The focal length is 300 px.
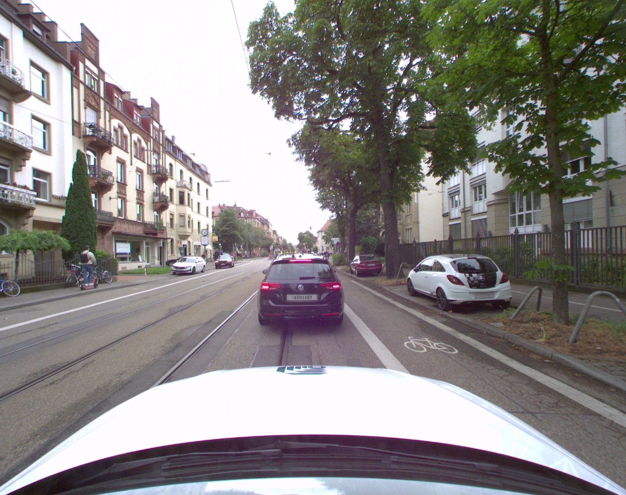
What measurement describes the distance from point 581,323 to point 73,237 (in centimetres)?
2046

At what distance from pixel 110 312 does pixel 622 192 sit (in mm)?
20915

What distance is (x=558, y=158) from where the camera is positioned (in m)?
5.72

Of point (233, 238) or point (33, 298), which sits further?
point (233, 238)

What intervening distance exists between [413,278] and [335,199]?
2565 centimetres

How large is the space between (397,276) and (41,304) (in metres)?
13.7

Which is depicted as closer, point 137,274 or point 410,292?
point 410,292

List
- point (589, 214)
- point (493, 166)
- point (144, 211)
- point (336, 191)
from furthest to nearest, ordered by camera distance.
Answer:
point (144, 211)
point (336, 191)
point (589, 214)
point (493, 166)

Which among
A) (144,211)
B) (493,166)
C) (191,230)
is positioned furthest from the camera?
(191,230)

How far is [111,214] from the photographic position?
2690 cm

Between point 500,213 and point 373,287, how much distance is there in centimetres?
1485

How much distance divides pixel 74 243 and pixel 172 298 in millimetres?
9789

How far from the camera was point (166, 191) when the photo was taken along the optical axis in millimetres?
38869

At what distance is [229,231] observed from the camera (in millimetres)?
75335

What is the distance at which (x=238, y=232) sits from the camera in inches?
3043

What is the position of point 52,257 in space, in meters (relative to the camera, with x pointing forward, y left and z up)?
(21.12, 19.19, -0.76)

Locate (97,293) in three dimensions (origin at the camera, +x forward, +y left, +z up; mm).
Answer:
(12675, 9485, -2013)

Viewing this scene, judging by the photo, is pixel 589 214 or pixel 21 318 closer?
pixel 21 318

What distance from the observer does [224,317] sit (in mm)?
7191

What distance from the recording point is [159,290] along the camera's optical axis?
13281 mm

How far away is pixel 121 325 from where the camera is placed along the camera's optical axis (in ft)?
20.8

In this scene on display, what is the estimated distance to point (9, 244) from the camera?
12.6 m

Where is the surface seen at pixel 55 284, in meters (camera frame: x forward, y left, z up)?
(13.21, 11.89, -1.69)
